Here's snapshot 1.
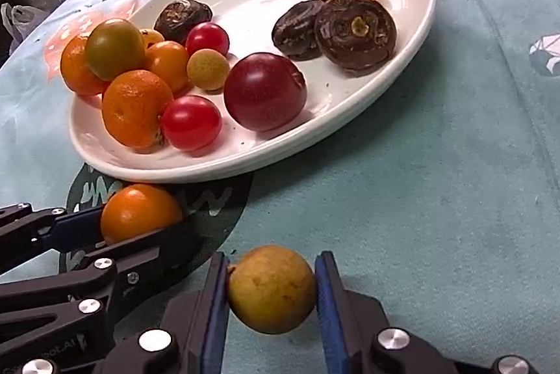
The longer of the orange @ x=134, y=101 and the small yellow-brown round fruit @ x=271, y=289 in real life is the orange.
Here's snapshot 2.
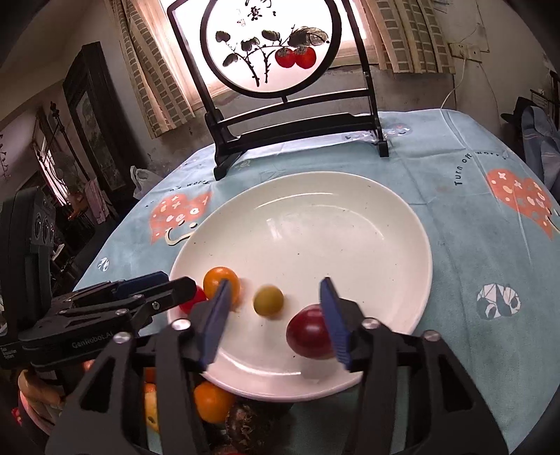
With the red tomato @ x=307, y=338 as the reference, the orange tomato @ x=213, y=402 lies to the left in the picture.
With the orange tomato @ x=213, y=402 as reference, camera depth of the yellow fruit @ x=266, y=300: farther.
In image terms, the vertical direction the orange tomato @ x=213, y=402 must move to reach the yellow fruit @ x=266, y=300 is up.
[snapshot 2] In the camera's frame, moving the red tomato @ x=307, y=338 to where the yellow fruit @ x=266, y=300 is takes 2.8 cm left, 0.9 cm up and 5.0 cm forward.
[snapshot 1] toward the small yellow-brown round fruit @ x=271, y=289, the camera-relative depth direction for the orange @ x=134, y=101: closer
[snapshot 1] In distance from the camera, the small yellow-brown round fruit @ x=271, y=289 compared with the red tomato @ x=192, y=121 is closer.
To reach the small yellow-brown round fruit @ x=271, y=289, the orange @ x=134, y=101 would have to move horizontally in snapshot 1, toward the right.
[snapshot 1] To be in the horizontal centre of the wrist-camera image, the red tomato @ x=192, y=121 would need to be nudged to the right.
